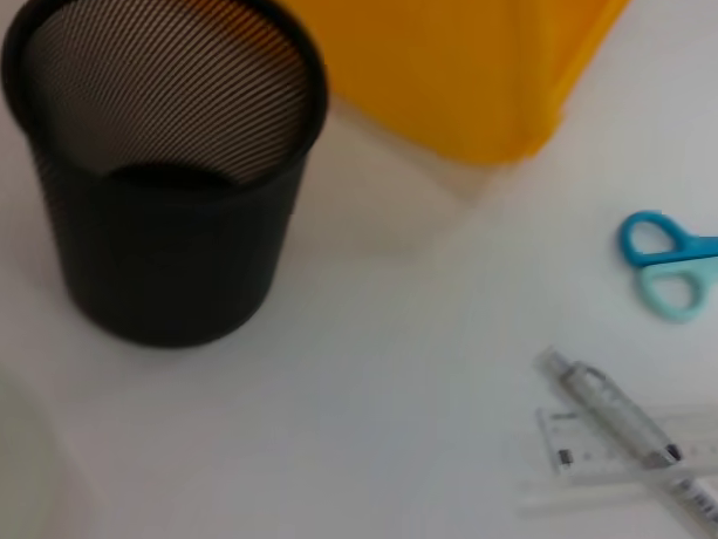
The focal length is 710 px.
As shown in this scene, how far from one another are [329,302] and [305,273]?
0.016 meters

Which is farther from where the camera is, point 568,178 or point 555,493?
point 568,178

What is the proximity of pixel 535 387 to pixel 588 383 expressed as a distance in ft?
0.066

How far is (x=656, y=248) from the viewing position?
0.335 metres

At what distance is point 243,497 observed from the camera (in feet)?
0.787

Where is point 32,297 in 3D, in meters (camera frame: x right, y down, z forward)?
(-0.116, 0.010, 0.255)

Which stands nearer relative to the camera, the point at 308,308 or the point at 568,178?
the point at 308,308

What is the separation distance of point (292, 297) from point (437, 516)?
9.7 cm

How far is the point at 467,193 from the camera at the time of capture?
1.068 ft

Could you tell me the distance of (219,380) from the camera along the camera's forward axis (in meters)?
0.257

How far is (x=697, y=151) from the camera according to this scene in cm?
37.4

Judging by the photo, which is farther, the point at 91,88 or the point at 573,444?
the point at 573,444

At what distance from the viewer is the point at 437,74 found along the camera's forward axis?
11.23 inches

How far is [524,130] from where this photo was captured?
11.05 inches

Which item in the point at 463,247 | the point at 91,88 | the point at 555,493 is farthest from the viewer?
the point at 463,247

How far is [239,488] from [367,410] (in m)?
0.054

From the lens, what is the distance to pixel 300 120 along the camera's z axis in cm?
21.8

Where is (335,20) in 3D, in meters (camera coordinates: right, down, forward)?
(-0.010, -0.102, 0.294)

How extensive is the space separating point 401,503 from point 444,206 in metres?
0.131

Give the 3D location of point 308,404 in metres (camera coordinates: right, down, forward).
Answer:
(-0.018, 0.050, 0.260)

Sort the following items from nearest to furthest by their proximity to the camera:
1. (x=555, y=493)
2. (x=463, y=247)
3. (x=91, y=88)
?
(x=91, y=88) → (x=555, y=493) → (x=463, y=247)

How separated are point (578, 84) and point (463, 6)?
146 millimetres

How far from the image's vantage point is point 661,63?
40.1 cm
